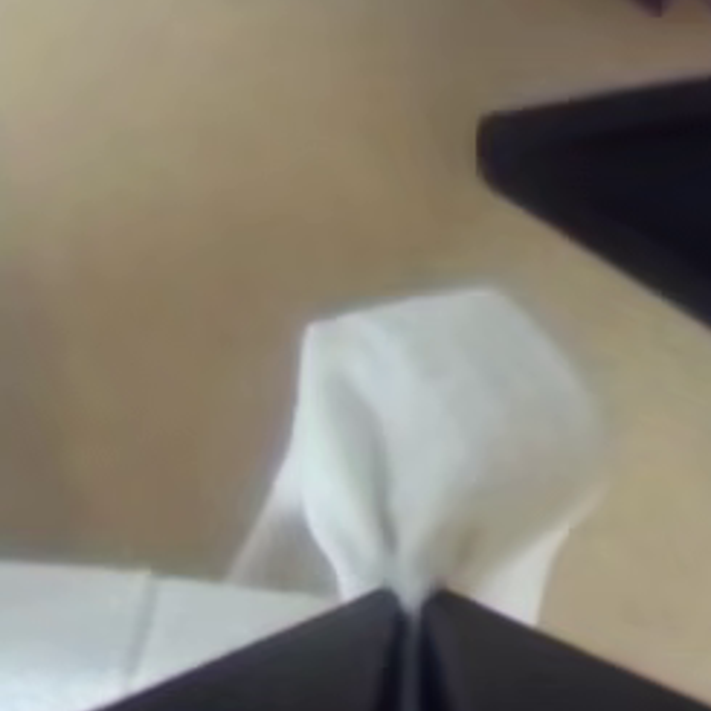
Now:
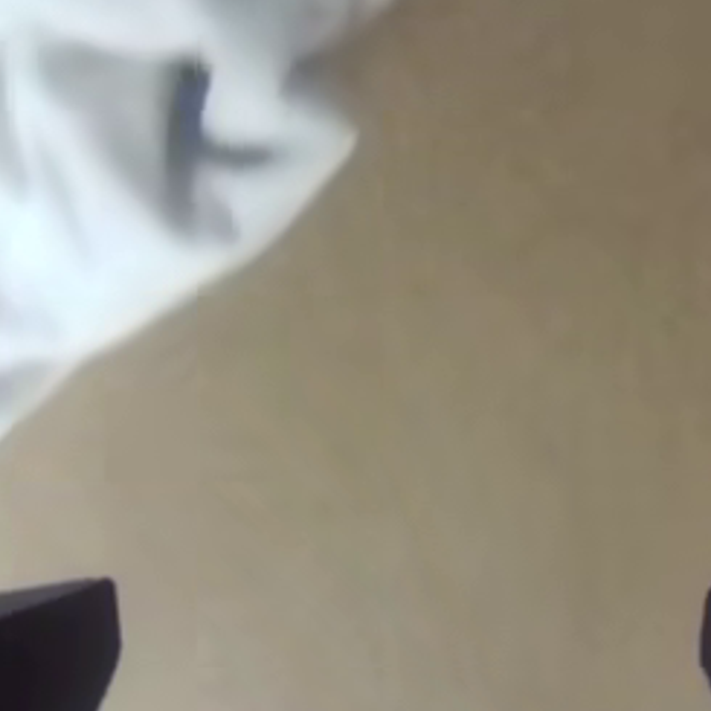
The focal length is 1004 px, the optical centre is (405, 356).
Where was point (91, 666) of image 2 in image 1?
on the gripper
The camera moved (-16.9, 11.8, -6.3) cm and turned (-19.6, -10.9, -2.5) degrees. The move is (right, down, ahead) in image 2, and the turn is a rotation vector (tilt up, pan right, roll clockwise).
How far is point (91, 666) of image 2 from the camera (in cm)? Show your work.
Match in image 1: it moves with the camera, so can't triangulate
Depth by eye ≈ 10.3 cm
